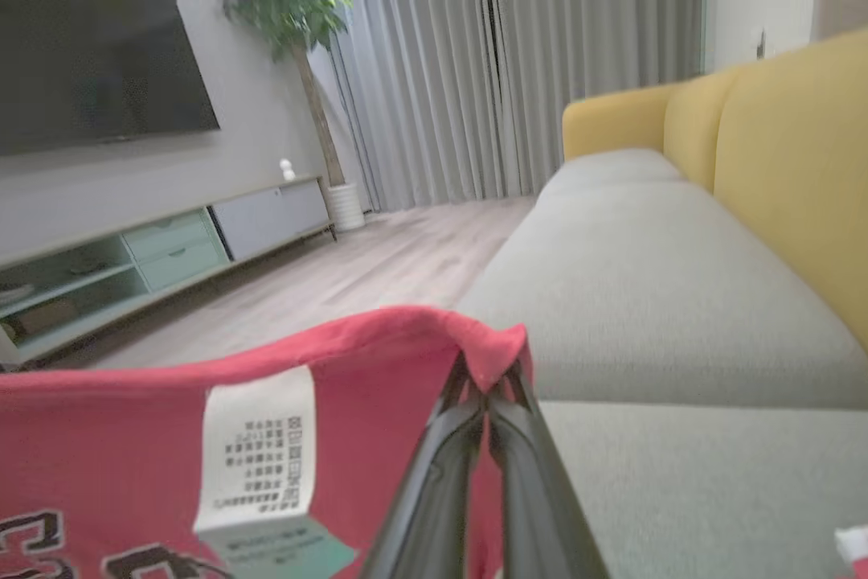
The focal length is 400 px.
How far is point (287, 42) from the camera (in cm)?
277.5
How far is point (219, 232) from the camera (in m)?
2.109
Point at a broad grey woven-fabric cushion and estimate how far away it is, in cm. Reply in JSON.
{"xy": [669, 316], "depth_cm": 50.4}
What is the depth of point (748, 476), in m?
0.257
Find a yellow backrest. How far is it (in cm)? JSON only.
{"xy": [855, 167], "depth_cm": 50.7}
